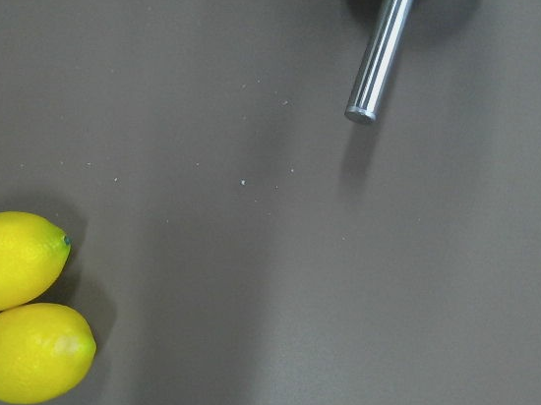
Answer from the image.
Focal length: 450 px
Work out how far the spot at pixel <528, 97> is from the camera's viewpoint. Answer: 0.313m
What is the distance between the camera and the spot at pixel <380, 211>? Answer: 0.323m
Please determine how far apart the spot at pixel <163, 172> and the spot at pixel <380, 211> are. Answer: 0.162m
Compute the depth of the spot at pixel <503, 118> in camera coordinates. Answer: 0.315m
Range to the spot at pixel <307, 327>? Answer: 0.328m
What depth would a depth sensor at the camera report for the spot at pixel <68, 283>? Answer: 0.349m
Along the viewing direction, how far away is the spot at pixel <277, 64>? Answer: 0.333m
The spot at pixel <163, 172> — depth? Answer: 0.342m
